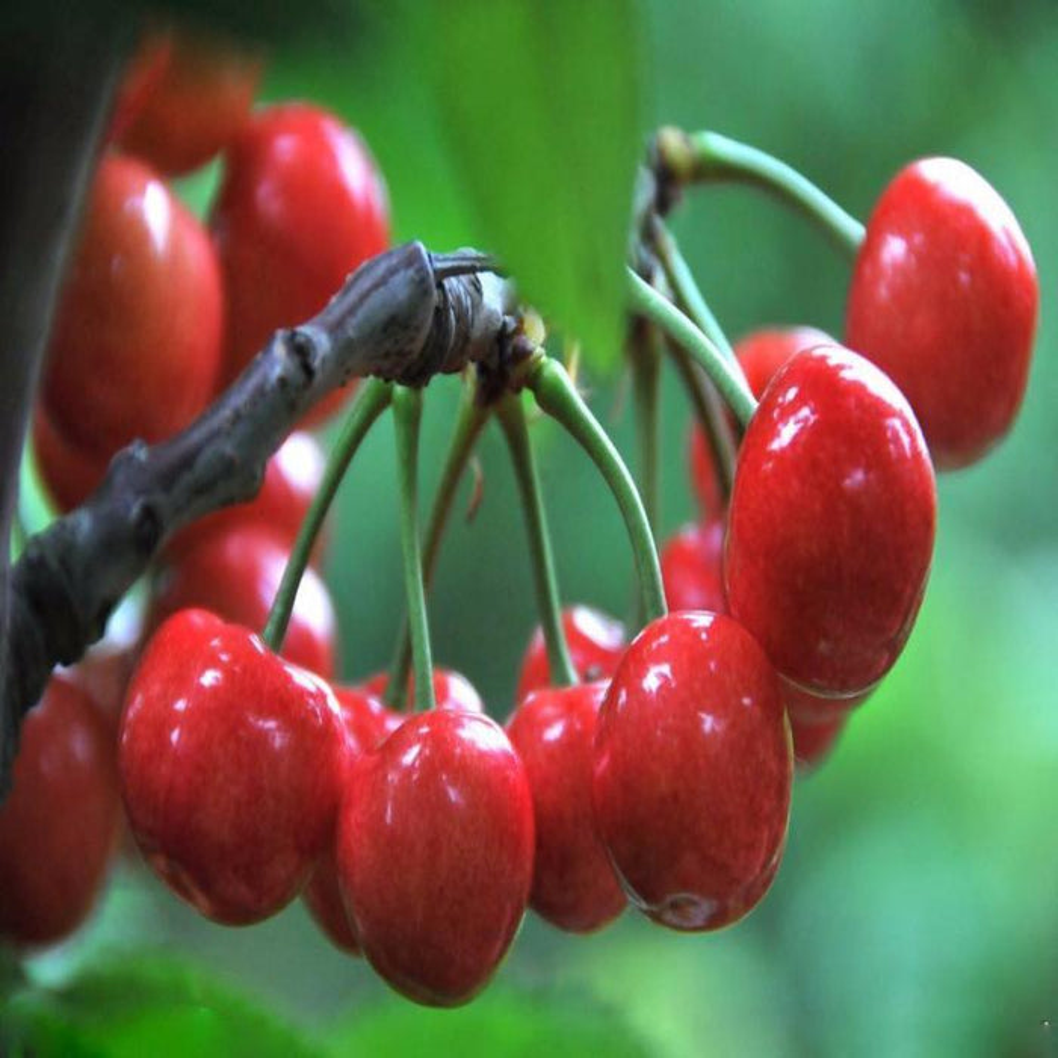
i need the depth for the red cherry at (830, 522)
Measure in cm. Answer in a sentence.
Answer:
The depth of the red cherry at (830, 522) is 15.8 cm.
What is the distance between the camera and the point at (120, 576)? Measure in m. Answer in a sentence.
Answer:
The point at (120, 576) is at a depth of 0.155 m.
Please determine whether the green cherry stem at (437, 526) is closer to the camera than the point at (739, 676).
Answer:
No.
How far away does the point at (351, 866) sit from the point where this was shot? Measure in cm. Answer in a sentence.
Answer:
In this image, the depth of the point at (351, 866) is roughly 16.5 cm.
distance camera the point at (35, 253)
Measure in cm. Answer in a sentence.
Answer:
Relative to the camera, the point at (35, 253) sits at a depth of 12.8 cm.
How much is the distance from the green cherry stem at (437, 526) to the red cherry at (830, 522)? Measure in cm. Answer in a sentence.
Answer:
A string stretched from the green cherry stem at (437, 526) to the red cherry at (830, 522) would measure 4.6 cm.
